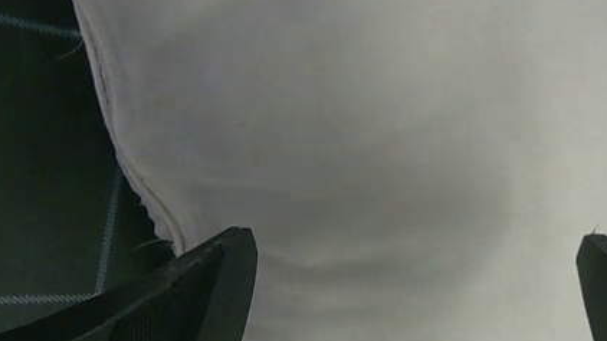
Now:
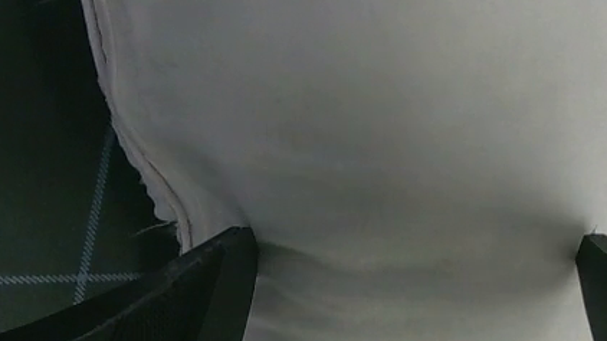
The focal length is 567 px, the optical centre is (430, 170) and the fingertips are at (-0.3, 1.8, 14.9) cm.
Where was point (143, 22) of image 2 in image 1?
[135, 71]
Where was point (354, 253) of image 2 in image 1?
[312, 253]
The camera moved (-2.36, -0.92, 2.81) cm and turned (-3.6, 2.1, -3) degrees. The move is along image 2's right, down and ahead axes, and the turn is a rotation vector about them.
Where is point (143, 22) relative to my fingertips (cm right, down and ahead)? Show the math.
Same point in image 1: (135, 71)
Lens distortion: small
With the camera's turn undone = (135, 71) rotated by (3.6, -2.1, 3) degrees = (110, 15)
Parallax in x = 110 − 143 = -33 px
Pixels from centre = 110 − 430 = -320 px
Depth = (focal length × move right − pixels from centre × move ahead) / parallax = (567 × (-2.36) − (-320) × 2.81) / (-33) = (-1338.12 − (-899.2)) / (-33) = -438.92 / (-33) = 13.3 cm
Right of the camera = (x − centre x) × depth / focal length = (143 − 430) × 13.3 / 567 = -6.7 cm
Down from the camera = (y − centre y) × depth / focal length = (22 − 170) × 13.3 / 567 = -3.5 cm
From the fingertips = (right, down, depth) − fingertips = (-6.7, -3.5, 13.3) − (-0.3, 1.8, 14.9) = (-6.4, -5.3, -1.6) cm
Is that point where the fingertips would close? no
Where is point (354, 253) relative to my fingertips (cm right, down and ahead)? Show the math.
Same point in image 1: (312, 253)
Lens distortion: small
With the camera's turn undone = (312, 253) rotated by (3.6, -2.1, 3) degrees = (288, 211)
Parallax in x = 288 − 354 = -66 px
Pixels from centre = 288 − 430 = -142 px
Depth = (focal length × move right − pixels from centre × move ahead) / parallax = (567 × (-2.36) − (-142) × 2.81) / (-66) = (-1338.12 − (-399.02)) / (-66) = -939.1 / (-66) = 14.2 cm
Right of the camera = (x − centre x) × depth / focal length = (354 − 430) × 14.2 / 567 = -1.9 cm
Down from the camera = (y − centre y) × depth / focal length = (253 − 170) × 14.2 / 567 = 2.1 cm
From the fingertips = (right, down, depth) − fingertips = (-1.9, 2.1, 14.2) − (-0.3, 1.8, 14.9) = (-1.6, 0.3, -0.7) cm
Is that point where the fingertips would close? yes
